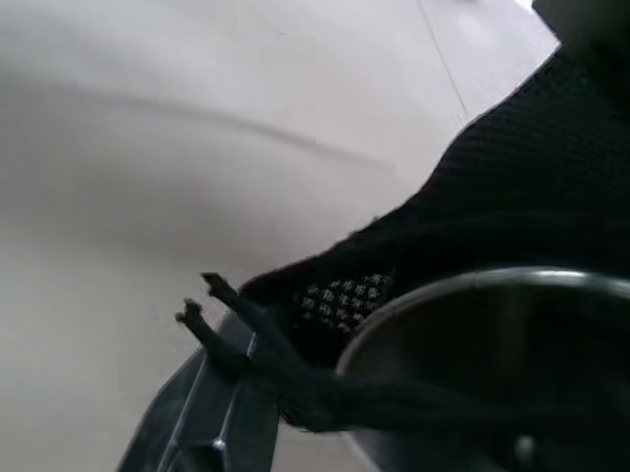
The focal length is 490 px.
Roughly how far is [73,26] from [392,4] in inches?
10.67

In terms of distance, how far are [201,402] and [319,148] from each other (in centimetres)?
17.0

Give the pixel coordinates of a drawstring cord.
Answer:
[290, 369]

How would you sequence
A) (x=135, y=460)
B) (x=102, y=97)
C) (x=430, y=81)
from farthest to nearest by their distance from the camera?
(x=430, y=81) → (x=102, y=97) → (x=135, y=460)

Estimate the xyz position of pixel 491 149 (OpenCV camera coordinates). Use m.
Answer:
(0.029, -0.014, 0.082)

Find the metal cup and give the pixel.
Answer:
(502, 450)

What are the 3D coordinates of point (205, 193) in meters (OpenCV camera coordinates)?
(-0.038, -0.015, 0.171)

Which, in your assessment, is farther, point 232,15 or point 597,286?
point 232,15

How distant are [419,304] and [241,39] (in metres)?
0.20

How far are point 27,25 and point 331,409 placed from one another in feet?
0.57

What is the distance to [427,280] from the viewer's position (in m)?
0.08

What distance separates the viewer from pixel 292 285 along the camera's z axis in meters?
0.09

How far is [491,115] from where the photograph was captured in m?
0.08

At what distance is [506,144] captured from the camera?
0.264ft

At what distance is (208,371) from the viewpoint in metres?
0.07

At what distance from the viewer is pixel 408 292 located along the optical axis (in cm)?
8.0

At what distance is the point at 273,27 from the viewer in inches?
10.12

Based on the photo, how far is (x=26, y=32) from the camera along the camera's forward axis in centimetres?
16.8

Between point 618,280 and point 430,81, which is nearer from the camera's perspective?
point 618,280
